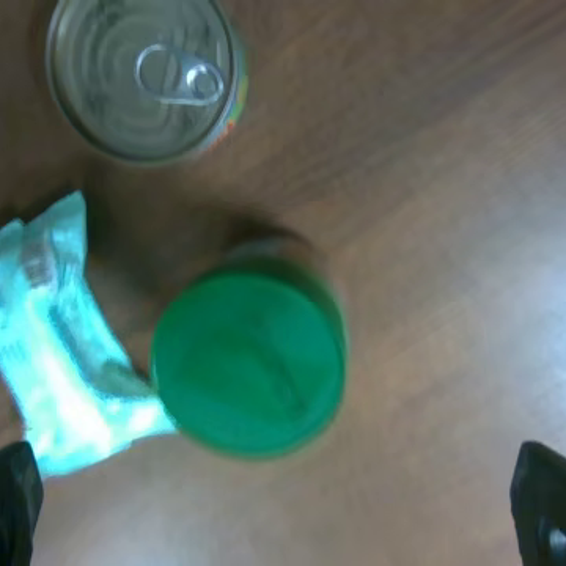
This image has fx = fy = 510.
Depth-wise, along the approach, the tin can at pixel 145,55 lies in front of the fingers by 14.2 cm.
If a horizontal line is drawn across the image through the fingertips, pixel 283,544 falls below it.
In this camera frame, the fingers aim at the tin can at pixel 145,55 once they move up.
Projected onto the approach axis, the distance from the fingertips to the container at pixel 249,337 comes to 6.9 cm.
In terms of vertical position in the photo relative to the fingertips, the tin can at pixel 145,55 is further up.
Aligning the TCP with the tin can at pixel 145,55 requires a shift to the left.
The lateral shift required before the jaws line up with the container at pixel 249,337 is 1.0 cm to the left.
